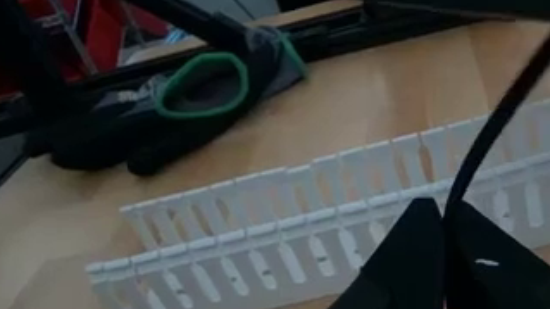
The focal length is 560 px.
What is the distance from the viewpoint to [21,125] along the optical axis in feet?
1.988

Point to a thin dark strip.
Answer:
(480, 145)

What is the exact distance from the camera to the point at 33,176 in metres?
0.516

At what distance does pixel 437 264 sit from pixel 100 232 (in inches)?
13.94

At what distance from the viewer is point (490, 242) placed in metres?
0.079

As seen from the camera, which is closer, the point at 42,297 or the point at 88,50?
the point at 42,297

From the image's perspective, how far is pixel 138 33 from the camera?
2543 millimetres

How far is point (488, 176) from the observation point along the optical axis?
229 mm

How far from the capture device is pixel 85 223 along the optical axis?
1.368 ft

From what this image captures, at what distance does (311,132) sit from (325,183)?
0.132 meters

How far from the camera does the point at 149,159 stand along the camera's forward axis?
0.437m

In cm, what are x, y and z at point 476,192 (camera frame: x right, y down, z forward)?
(8.8, 1.7, 23.4)

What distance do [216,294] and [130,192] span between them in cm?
17.8

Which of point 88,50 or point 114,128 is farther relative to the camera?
point 88,50

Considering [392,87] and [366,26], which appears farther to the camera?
[366,26]

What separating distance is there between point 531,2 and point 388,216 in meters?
0.162

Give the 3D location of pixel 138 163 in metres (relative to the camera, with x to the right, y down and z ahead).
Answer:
(-0.097, 0.006, 0.437)

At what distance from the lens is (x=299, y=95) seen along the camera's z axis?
47.2 centimetres
